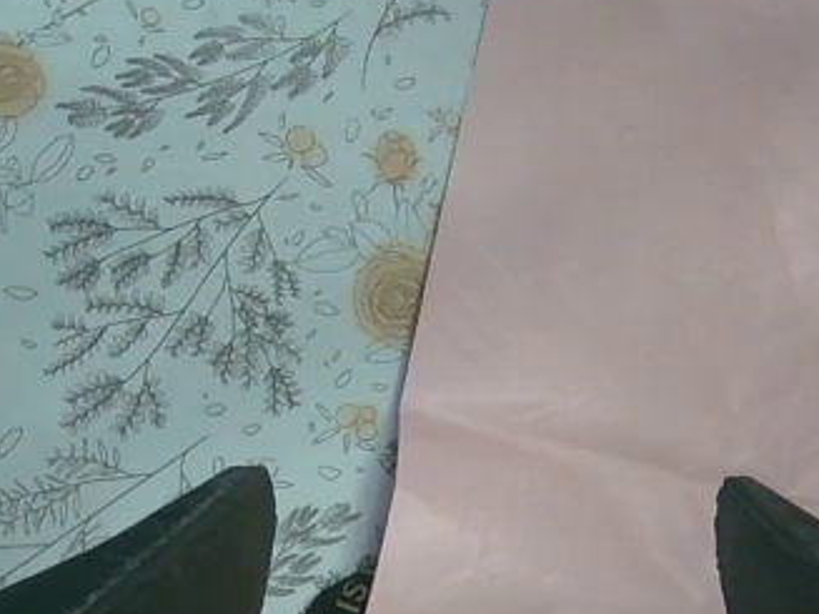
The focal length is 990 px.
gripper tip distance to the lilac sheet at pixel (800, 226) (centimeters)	37.1
